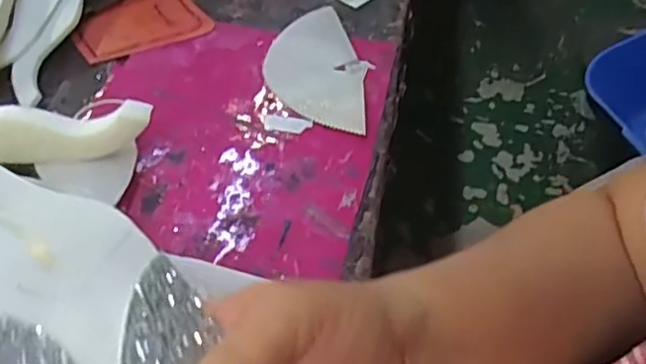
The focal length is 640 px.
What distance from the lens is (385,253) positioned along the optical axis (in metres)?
1.196

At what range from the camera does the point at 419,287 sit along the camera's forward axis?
0.278m

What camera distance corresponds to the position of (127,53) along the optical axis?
52.5 cm

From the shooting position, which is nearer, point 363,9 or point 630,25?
point 363,9

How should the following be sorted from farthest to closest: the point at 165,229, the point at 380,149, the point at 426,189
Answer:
the point at 426,189
the point at 380,149
the point at 165,229

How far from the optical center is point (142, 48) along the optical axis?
52.9 cm

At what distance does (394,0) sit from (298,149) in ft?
0.694

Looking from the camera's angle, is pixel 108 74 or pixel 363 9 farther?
pixel 363 9

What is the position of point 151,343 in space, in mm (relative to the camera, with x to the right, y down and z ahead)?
(-54, 51, 204)

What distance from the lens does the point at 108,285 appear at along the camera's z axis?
213 mm

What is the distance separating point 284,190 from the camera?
44.0cm

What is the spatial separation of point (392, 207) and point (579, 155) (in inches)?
18.23

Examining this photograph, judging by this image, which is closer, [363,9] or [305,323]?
[305,323]

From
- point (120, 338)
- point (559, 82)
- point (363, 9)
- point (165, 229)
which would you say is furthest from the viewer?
point (559, 82)

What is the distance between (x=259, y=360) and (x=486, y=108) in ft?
4.602

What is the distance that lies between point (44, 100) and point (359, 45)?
254mm

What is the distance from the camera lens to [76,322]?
7.70 inches

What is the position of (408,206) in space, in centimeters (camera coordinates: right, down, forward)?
(16.8, 4.8, 128.8)

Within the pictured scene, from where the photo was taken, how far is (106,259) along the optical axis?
0.223m

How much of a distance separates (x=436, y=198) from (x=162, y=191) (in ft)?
3.131

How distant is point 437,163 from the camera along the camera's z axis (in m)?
1.398

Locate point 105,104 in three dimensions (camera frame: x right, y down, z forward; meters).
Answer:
(-0.163, -0.058, 0.476)

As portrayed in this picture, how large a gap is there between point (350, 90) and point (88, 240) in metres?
0.308
